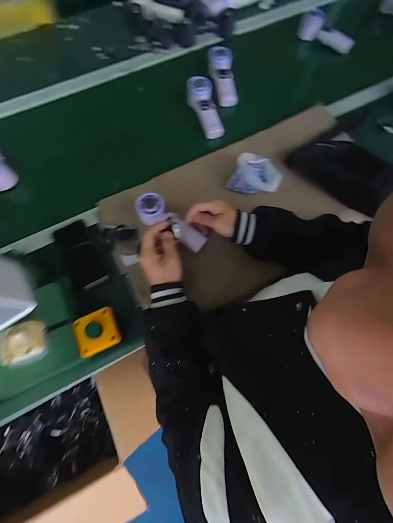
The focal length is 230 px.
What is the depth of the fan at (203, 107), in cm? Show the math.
Endpoints: (195, 75), (212, 140)
Physical size ~ 18.2 cm
Size in pixels = sqrt((212 - 195)**2 + (140 - 75)**2) = 67 px
Distance from the camera = focal length * physical size / size in pixels = 230 * 18.2 / 67 = 62.5 cm
